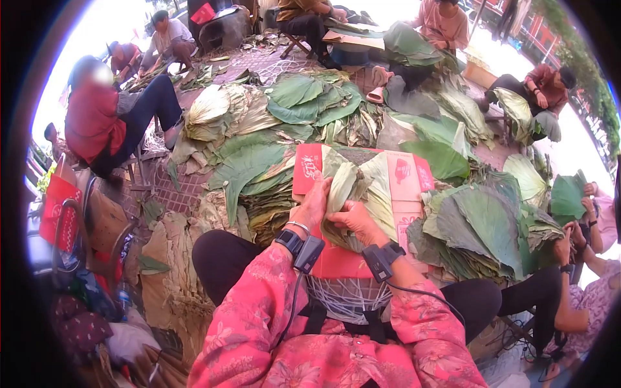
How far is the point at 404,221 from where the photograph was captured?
0.540m

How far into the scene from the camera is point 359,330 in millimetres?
342

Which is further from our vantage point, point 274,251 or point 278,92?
point 278,92

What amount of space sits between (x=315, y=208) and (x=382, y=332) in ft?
0.999

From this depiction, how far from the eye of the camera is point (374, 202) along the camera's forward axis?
0.518 m

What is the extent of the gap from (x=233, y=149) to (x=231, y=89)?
0.393 meters

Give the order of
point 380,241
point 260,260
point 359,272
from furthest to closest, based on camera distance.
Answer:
point 359,272, point 380,241, point 260,260

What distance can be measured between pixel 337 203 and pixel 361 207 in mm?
57

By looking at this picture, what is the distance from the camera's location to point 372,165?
0.571 metres

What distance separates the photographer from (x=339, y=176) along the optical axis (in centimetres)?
47.7

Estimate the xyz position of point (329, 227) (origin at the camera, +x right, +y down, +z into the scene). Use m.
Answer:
(0.003, 0.068, 0.493)

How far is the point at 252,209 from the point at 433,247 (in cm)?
60.0

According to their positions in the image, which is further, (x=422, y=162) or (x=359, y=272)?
(x=422, y=162)

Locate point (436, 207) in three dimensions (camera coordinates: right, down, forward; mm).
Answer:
(319, 21, 529)

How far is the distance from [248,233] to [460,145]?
91.7 centimetres

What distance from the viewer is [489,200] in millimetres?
510

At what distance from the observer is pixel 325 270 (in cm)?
47.6

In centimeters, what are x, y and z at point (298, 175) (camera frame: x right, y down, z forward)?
(-8.7, -7.1, 56.4)

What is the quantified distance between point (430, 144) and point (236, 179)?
798mm

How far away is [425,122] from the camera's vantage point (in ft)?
2.961

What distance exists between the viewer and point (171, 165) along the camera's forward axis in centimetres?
85.0

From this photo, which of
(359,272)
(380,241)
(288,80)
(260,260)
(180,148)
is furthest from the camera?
(288,80)

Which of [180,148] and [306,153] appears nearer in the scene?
[306,153]
